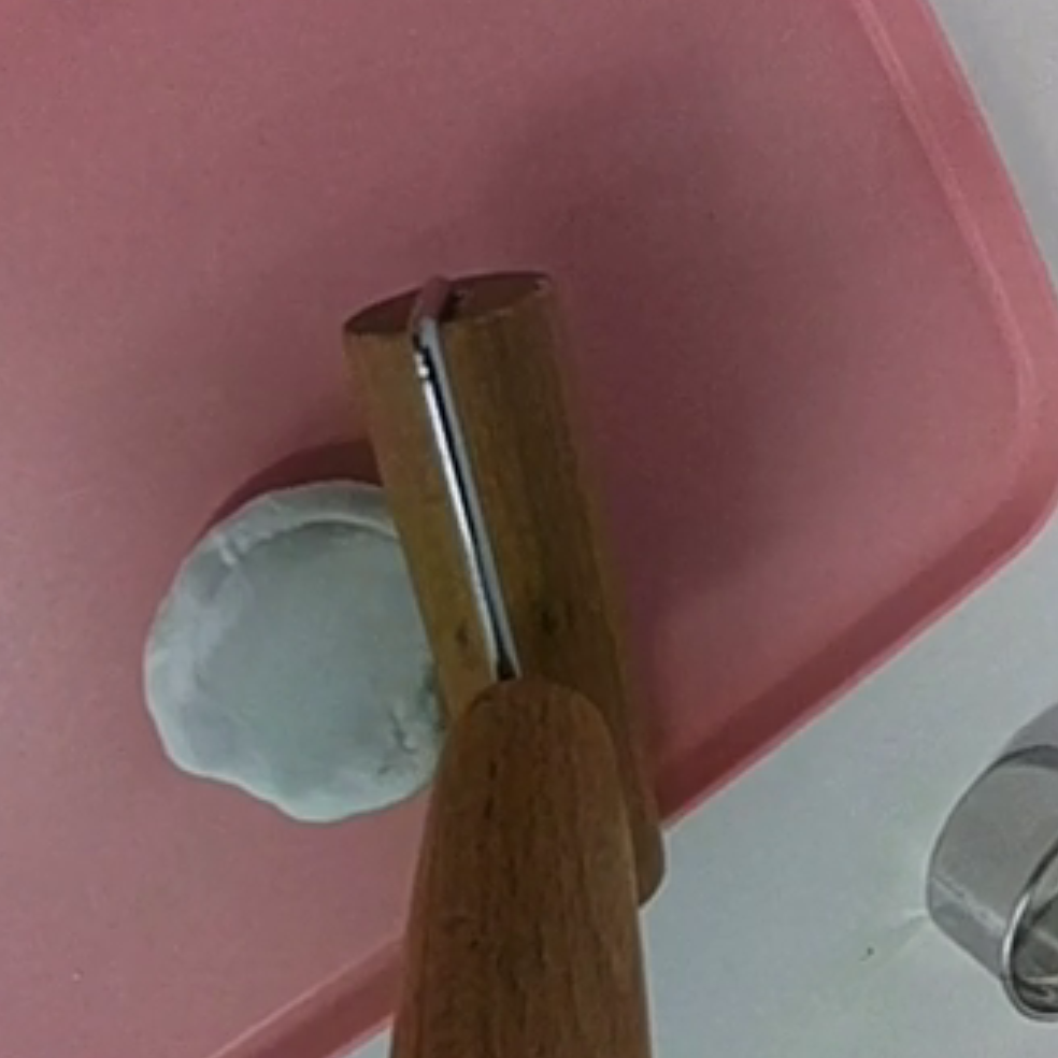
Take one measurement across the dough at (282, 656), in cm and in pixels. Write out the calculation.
Real span ≈ 5.6 cm
Edge pixels: (242, 511), (329, 822)
Apparent span = sqrt((329 - 242)^2 + (822 - 511)^2) = 323 px
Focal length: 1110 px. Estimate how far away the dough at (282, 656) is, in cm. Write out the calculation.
Depth = focal length * real span / apparent span = 1110 * 5.6 / 323 = 19.2 cm
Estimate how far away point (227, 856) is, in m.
0.20
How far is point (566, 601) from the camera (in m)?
0.15
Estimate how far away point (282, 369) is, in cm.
17.6
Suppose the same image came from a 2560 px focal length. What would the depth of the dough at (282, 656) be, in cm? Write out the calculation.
Depth = focal length * real span / apparent span = 2560 * 5.6 / 323 = 44.4 cm
